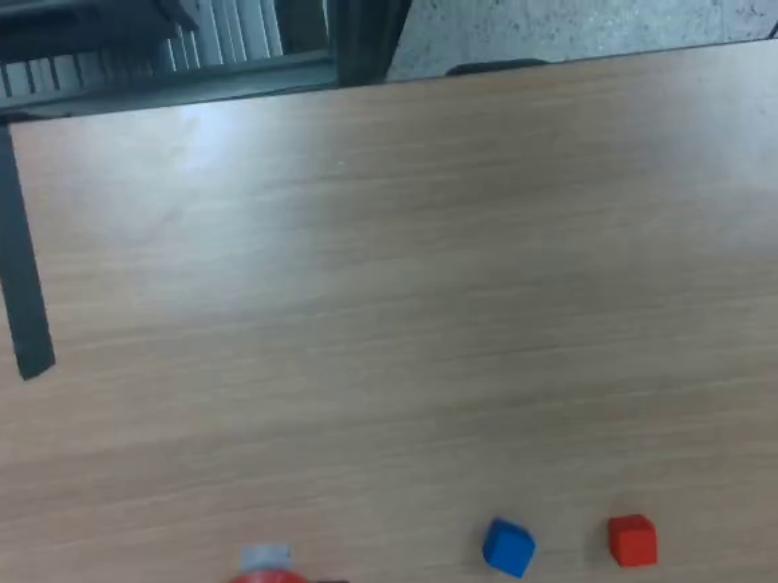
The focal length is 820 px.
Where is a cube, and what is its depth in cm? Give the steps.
Pixel: (510, 547)
Edge pixels: (486, 536), (530, 558)
Apparent size = sqrt((530 - 486)^2 + (558 - 536)^2) = 49 px
Real size: about 3.2 cm
Depth = focal length * real size / apparent size = 820 * 3.2 / 49 = 53.6 cm
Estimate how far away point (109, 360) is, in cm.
52.7
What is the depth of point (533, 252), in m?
0.541
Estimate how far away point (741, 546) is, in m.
0.583
